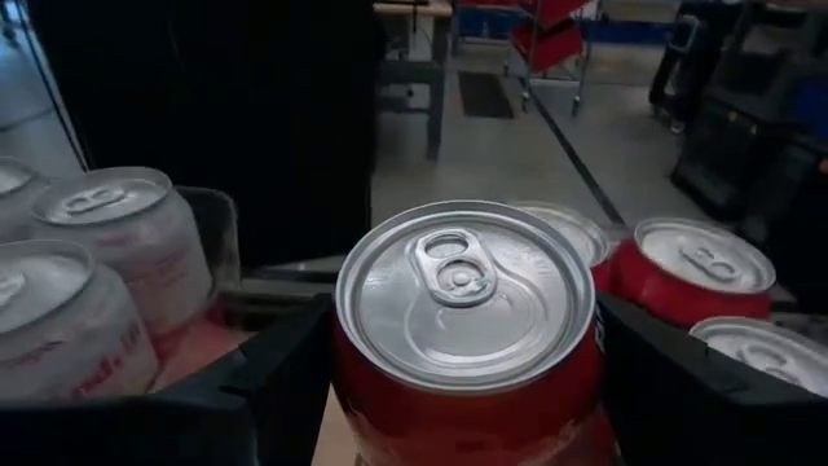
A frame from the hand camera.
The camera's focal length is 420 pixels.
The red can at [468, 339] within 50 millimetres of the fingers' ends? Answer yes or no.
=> Yes
